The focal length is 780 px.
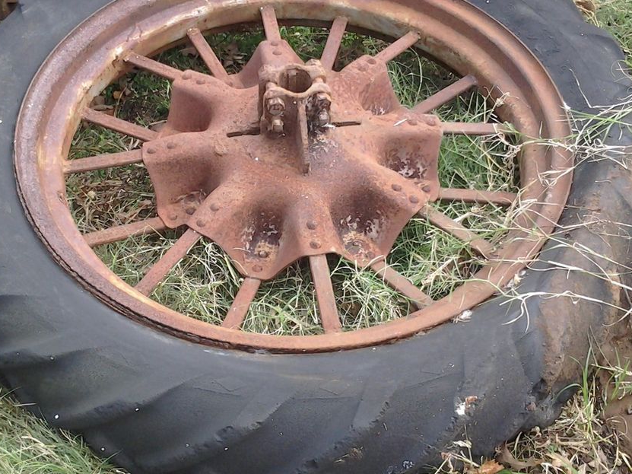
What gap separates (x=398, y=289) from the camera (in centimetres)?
243

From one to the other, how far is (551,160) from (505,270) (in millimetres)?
456

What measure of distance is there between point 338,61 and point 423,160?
885mm

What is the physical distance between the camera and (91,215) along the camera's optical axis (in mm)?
2920

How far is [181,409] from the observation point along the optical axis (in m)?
2.04

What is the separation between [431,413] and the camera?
209 cm

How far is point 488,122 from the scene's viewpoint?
2.98 m

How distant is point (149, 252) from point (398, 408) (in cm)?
113

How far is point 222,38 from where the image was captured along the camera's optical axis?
3.47 m

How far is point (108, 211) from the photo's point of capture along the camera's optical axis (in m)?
2.95

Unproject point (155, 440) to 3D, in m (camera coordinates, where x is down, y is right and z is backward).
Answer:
(0.55, -0.43, -2.07)

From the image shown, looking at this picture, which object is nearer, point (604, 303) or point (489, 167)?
point (604, 303)

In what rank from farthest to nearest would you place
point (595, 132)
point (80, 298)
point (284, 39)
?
point (284, 39), point (595, 132), point (80, 298)

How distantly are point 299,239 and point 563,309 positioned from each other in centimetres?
81

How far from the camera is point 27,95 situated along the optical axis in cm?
250

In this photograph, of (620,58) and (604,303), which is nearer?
(604,303)

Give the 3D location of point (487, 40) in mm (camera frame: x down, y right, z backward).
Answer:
(-696, 605, -2826)

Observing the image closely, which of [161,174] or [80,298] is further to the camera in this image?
[161,174]

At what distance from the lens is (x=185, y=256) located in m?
2.70

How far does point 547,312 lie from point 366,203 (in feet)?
2.22

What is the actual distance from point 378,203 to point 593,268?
2.25 feet

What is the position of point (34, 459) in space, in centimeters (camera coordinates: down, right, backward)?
(66, -83, -223)

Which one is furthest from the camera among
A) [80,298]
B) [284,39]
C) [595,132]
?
[284,39]
